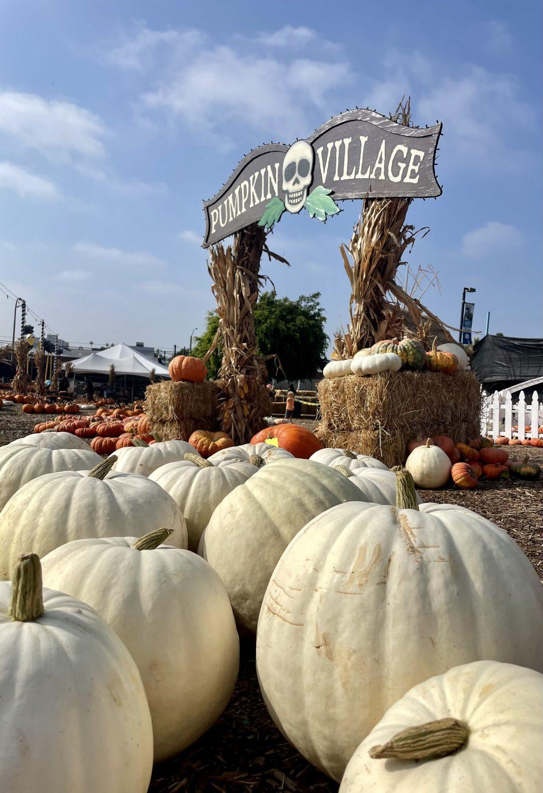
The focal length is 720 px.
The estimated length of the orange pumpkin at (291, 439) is 1.4ft.
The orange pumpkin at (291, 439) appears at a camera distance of 15.1ft.
